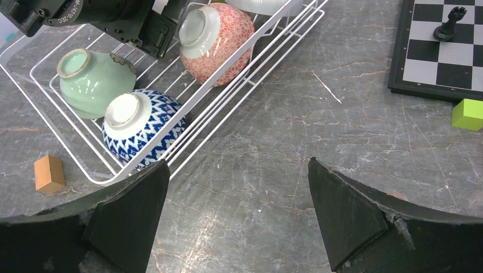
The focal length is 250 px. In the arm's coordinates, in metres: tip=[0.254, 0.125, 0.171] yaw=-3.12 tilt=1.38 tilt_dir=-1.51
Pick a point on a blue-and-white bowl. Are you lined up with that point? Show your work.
Blue-and-white bowl: at (139, 111)
Spot straight below the gripper: (266, 214)
Offset right in the picture: about -0.140 m
Offset up in the picture: about 0.113 m
Picture right, in the arm's axes = (cos(yaw), sin(yaw)) = (cos(-3.12), sin(-3.12)) = (-1.000, -0.022)
Picture up, in the arm's axes = (-sin(yaw), cos(yaw)) = (0.022, -1.000)
Move = offset right * picture right + offset up * picture up = -0.140 * (-1.000, -0.022) + 0.113 * (0.022, -1.000) = (0.142, -0.110) m
Target = tip + move = (0.254, 0.125) + (0.142, -0.110) = (0.396, 0.015) m
Distance to move = sqrt(0.142^2 + (-0.110)^2) = 0.180 m
Lined up (within 0.02 m)? 0.180 >= 0.02, so no
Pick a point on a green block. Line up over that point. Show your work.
Green block: at (467, 119)
Spot straight below the gripper: (266, 214)
Offset right in the picture: about 0.232 m
Offset up in the picture: about 0.090 m
Picture right, in the arm's axes = (cos(yaw), sin(yaw)) = (cos(-3.12), sin(-3.12)) = (-1.000, -0.022)
Picture up, in the arm's axes = (-sin(yaw), cos(yaw)) = (0.022, -1.000)
Move = offset right * picture right + offset up * picture up = 0.232 * (-1.000, -0.022) + 0.090 * (0.022, -1.000) = (-0.230, -0.095) m
Target = tip + move = (0.254, 0.125) + (-0.230, -0.095) = (0.024, 0.030) m
Distance to move = sqrt((-0.230)^2 + (-0.095)^2) = 0.249 m
Already lined up (within 0.02 m)? 0.249 >= 0.02, so no
